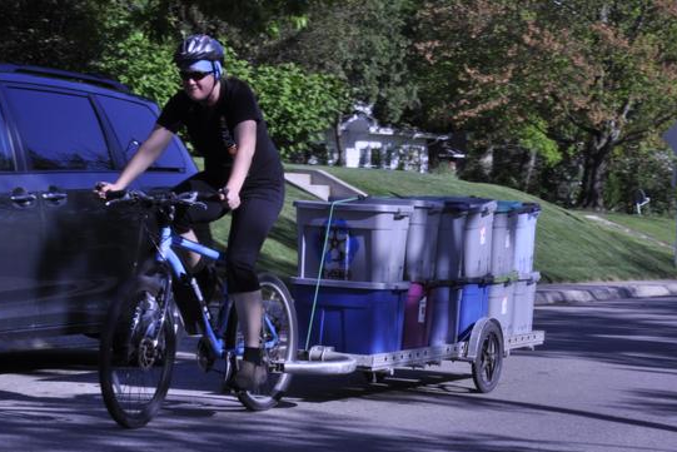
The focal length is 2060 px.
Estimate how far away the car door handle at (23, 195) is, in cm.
1252.8
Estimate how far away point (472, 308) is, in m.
14.17
